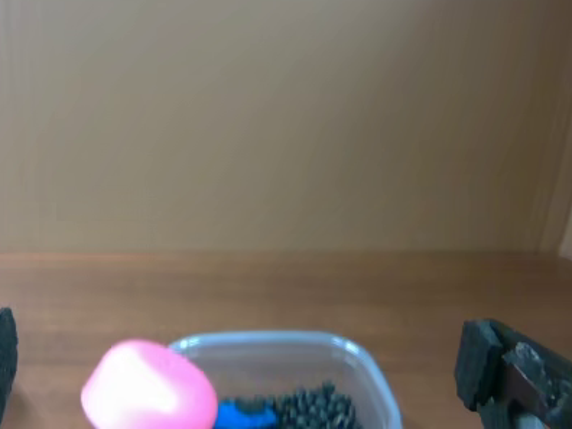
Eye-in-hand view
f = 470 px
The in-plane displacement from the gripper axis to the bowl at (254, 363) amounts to 0.6cm to the right and 21.2cm down.
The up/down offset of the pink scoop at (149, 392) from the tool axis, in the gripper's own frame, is 12.6cm down.
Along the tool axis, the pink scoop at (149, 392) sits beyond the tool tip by 9.2cm.
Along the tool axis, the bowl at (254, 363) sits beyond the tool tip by 19.1cm.
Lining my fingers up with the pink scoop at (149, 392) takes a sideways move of 4.8cm to the left.
